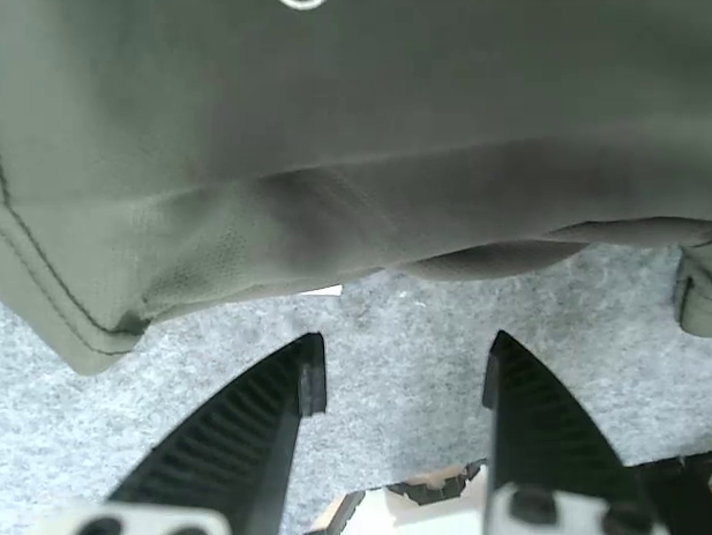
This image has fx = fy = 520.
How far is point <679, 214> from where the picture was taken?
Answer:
roughly 14.2cm
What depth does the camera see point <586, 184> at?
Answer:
roughly 13.6cm
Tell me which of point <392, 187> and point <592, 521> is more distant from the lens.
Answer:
point <392, 187>
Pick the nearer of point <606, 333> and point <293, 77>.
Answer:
point <293, 77>
